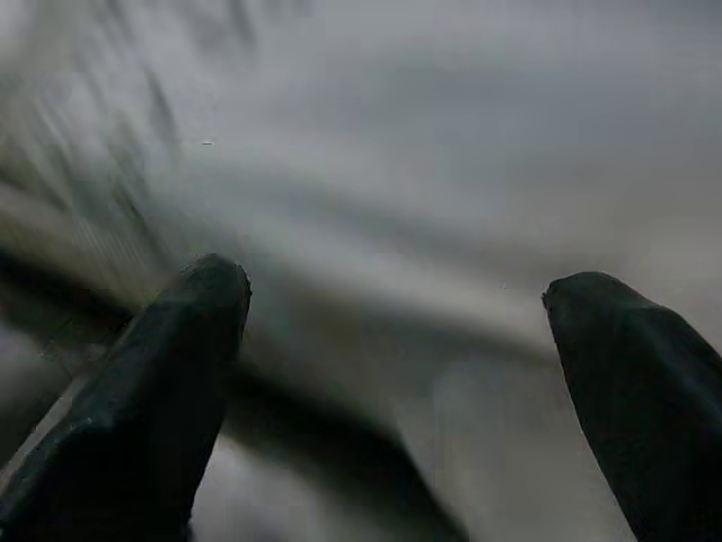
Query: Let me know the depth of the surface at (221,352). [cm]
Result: Roughly 8 cm from the viewpoint.
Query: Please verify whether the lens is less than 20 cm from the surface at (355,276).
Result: yes
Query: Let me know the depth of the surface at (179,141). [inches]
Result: 6 in.
